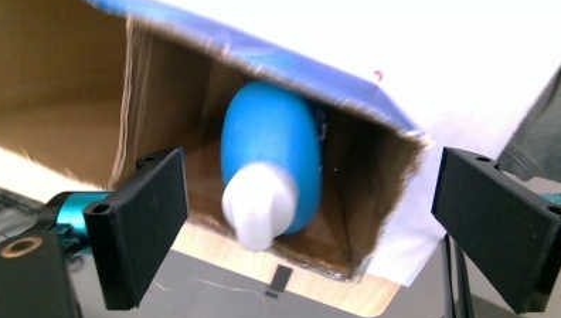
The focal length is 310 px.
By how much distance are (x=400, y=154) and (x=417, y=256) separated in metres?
0.24

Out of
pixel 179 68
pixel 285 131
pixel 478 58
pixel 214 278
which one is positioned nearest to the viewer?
pixel 285 131

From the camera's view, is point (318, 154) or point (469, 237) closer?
point (469, 237)

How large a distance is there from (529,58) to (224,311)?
1.71m

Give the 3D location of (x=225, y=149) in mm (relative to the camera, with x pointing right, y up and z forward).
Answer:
(-29, 5, 163)

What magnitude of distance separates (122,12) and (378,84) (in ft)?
0.73

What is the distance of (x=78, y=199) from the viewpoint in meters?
0.08

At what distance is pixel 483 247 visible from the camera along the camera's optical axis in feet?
0.27

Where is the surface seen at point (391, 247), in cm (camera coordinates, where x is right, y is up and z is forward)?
(12.8, -10.2, 35.4)

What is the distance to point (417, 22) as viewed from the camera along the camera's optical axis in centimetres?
26.8

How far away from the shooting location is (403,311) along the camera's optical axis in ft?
4.48

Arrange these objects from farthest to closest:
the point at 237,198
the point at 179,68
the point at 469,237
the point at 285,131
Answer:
the point at 179,68 → the point at 285,131 → the point at 237,198 → the point at 469,237

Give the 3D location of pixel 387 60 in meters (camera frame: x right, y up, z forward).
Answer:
(0.099, 0.091, 0.283)

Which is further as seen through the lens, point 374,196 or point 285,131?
point 374,196

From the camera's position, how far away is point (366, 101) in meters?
0.16

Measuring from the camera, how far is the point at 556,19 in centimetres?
25.6

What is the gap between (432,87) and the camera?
0.29 m

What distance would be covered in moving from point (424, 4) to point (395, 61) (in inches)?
2.01

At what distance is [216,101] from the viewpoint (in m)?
0.33

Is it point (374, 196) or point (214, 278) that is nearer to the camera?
point (374, 196)

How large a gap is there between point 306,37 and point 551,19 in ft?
0.68

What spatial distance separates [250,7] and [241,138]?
179 mm

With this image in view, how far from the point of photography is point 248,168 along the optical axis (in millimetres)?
138
